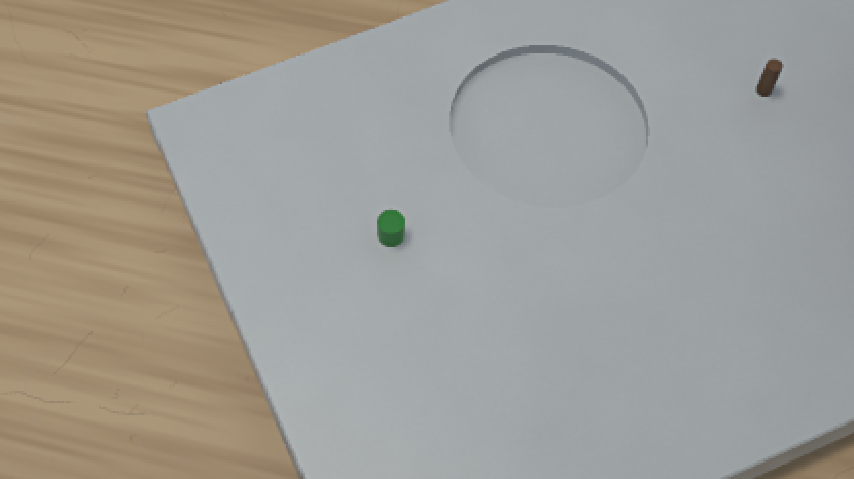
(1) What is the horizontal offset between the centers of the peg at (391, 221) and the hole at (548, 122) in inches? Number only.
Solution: 2.1
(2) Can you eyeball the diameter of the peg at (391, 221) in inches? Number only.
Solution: 0.3
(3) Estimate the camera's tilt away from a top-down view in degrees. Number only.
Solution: 29
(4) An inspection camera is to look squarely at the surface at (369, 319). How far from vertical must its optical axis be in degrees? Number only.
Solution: 0
